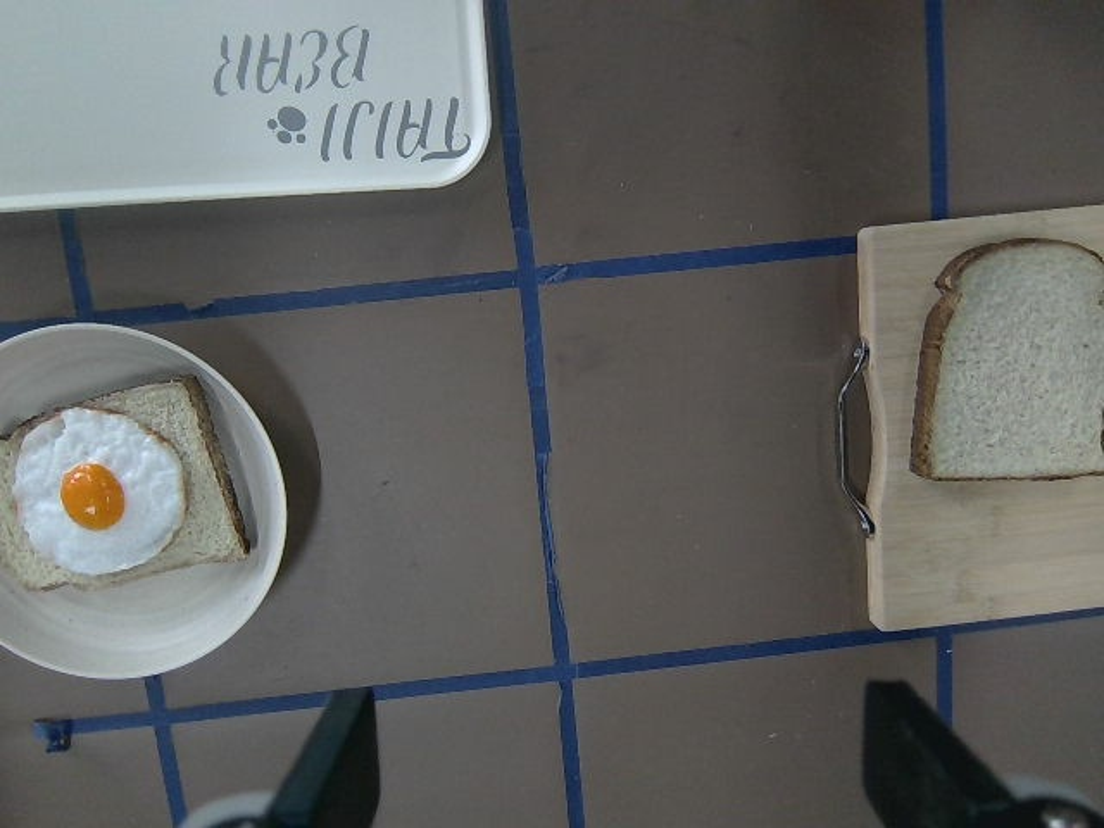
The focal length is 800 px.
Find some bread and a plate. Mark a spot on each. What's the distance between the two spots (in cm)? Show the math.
Bread: pixel (1009, 380), depth ≈ 44.5 cm
Plate: pixel (150, 625), depth ≈ 46.2 cm
Offset in the image plane ≈ 50.6 cm
Depth offset = 46.2 - 44.5 = 1.7 cm
Straight-line distance = √(offset in the image plane² + depth offset²) = √(50.6² + 1.7²) = 50.6 cm
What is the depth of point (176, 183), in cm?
43.0
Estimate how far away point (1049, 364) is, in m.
0.444
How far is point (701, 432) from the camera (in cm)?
46.7
